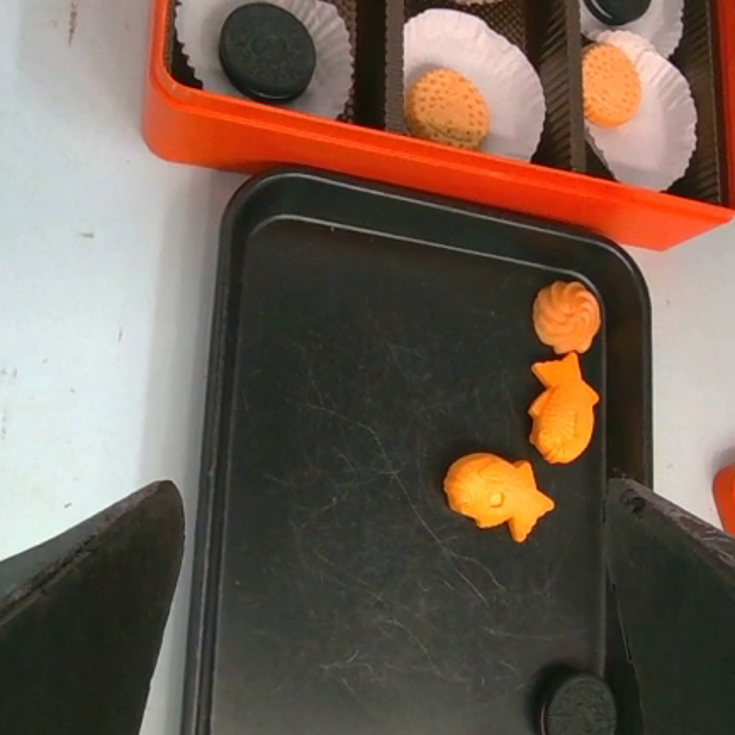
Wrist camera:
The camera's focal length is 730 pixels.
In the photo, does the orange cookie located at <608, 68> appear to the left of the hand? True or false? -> false
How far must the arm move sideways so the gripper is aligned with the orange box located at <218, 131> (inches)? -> left 2.9
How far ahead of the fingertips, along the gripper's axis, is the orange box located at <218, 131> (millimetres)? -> 206
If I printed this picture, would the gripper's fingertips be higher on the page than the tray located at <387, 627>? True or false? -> true
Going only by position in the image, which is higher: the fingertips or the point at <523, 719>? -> the fingertips
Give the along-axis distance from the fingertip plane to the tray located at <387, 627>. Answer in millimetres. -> 62
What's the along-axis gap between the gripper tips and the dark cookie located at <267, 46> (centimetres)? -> 27.0
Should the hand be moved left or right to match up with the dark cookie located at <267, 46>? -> left
